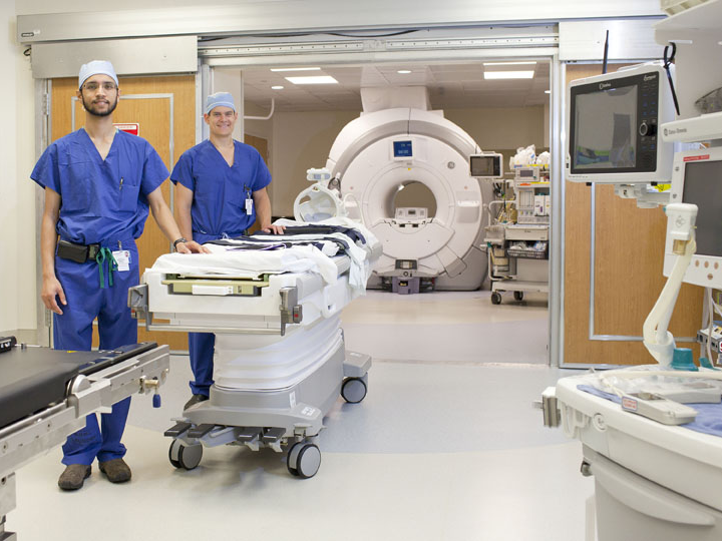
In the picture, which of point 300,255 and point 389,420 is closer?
point 300,255

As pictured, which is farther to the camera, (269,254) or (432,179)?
(432,179)

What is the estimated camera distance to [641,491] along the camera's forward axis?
138 cm

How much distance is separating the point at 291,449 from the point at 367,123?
673 cm

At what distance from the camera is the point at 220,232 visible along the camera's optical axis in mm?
3629

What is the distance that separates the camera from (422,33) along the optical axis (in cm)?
479

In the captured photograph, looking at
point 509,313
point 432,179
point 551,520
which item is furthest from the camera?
point 432,179

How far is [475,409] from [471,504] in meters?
1.26

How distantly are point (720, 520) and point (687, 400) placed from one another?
260 millimetres

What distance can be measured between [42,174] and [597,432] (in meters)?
2.26

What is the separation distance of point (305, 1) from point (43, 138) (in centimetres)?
206

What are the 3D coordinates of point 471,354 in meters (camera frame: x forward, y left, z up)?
(5.34, -0.78, -0.59)

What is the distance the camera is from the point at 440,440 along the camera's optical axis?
3.34 meters

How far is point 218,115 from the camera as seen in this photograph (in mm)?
3525

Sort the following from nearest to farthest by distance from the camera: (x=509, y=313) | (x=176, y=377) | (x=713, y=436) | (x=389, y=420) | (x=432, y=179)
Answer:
1. (x=713, y=436)
2. (x=389, y=420)
3. (x=176, y=377)
4. (x=509, y=313)
5. (x=432, y=179)

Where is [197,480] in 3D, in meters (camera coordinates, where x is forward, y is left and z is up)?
(2.84, 0.62, -0.79)

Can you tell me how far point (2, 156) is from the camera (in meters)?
5.18

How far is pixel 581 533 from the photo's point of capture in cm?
238

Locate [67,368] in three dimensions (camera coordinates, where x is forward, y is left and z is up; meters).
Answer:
(1.52, 0.59, -0.20)

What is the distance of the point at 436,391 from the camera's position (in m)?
4.24

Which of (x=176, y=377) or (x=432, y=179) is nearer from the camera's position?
(x=176, y=377)

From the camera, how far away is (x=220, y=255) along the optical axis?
2.58 metres

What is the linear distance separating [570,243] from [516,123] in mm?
7996
